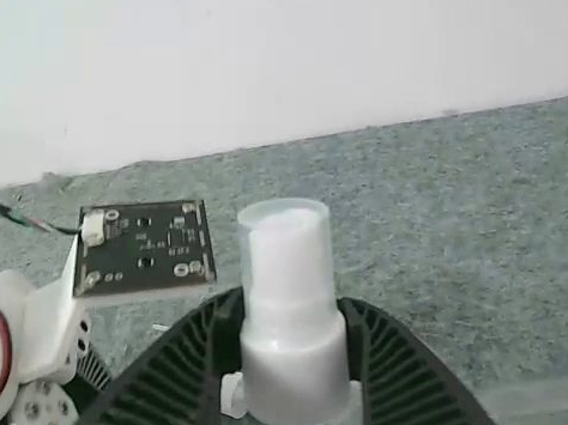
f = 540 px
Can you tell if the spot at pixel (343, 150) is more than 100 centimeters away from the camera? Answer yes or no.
no
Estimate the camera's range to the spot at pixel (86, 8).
39.7 centimeters
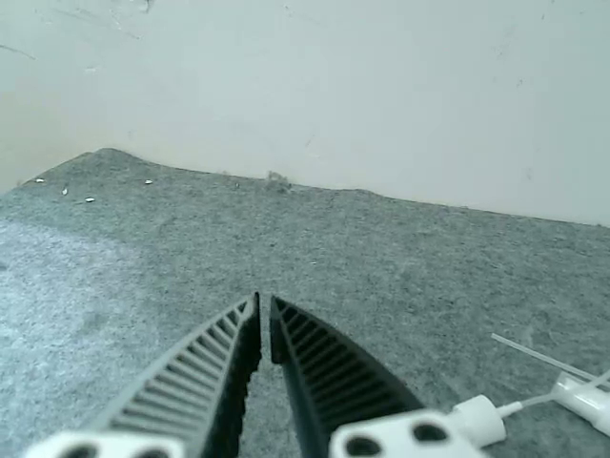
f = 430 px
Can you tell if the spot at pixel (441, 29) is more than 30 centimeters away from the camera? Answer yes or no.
yes
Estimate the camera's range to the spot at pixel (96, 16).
48.2 centimeters
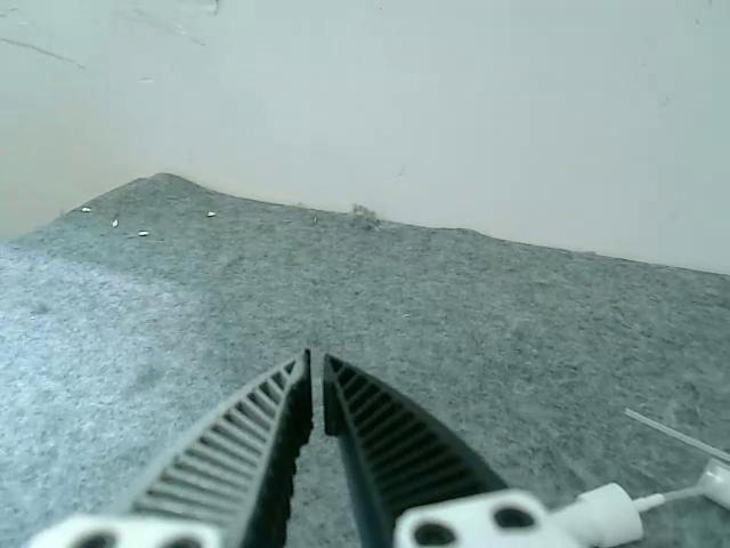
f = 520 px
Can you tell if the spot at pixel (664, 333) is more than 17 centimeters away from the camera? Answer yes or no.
yes
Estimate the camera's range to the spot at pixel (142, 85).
55.1 centimeters
